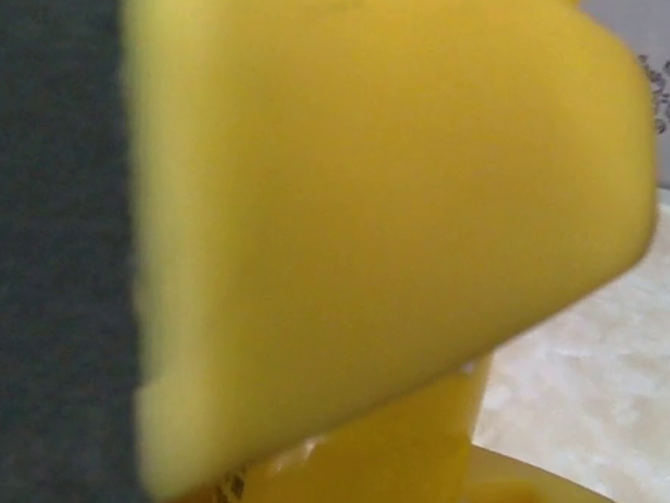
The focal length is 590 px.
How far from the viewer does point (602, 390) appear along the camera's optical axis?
0.412 m

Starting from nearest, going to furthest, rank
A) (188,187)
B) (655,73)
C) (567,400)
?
(188,187), (567,400), (655,73)

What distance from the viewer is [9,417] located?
0.029 metres

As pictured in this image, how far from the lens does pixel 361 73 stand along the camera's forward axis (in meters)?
0.029

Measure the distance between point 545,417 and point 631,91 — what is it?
0.404m

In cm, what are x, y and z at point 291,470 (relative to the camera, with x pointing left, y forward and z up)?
(0.4, 5.1, -1.9)

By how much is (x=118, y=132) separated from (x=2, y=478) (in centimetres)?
1.9

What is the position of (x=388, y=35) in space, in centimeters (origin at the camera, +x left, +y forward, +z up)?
(-0.3, 3.0, 1.1)

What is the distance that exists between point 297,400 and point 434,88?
1.8 cm

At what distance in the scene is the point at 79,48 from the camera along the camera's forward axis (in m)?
0.026

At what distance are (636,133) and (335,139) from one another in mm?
24

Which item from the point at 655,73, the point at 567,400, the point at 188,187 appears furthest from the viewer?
the point at 655,73

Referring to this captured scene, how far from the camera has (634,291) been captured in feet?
1.498

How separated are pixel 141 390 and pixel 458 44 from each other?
0.025 m

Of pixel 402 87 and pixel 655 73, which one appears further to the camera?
pixel 655 73

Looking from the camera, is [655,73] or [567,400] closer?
[567,400]

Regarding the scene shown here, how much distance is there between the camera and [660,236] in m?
0.484

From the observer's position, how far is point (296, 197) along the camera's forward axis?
2.7 cm

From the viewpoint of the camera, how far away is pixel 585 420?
0.402 meters

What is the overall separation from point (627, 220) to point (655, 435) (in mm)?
412

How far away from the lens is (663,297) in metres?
0.450

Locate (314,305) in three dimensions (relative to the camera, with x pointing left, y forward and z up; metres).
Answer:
(0.001, 0.028, -0.003)

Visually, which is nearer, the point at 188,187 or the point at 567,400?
the point at 188,187
